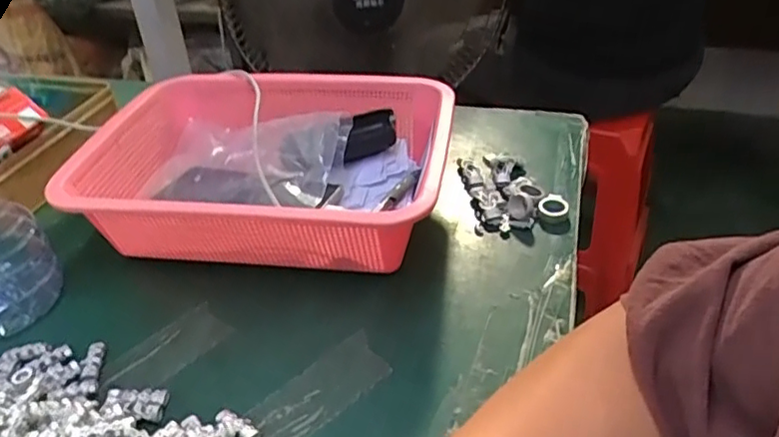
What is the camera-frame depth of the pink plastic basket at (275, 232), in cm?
53.2
